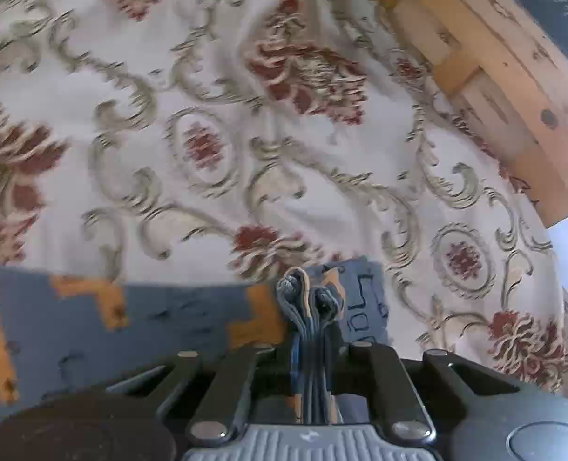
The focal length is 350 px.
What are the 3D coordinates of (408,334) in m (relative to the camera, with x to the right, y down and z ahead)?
(0.114, 0.096, 0.295)

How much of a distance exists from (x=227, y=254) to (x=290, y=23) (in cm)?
30.4

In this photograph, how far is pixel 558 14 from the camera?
0.970ft

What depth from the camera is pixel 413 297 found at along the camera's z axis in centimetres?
32.0

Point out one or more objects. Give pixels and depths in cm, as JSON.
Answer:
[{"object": "wide cream bedspread", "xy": [224, 184], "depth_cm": 28.5}]

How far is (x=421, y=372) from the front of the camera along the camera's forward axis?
0.08 m

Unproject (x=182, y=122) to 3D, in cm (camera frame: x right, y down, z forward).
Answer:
(-8.9, -9.4, 28.1)

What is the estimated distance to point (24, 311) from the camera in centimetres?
16.5

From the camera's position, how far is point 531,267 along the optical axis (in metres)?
0.33

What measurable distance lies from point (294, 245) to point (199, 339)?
111 millimetres

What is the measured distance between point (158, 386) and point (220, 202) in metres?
0.22

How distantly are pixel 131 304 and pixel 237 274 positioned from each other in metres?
0.08

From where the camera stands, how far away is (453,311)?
1.070ft

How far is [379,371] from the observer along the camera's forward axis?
0.254 ft

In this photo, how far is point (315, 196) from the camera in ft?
1.05

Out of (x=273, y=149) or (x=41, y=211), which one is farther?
(x=273, y=149)

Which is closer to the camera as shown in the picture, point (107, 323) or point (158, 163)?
point (107, 323)

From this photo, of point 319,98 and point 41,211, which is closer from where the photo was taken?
point 41,211
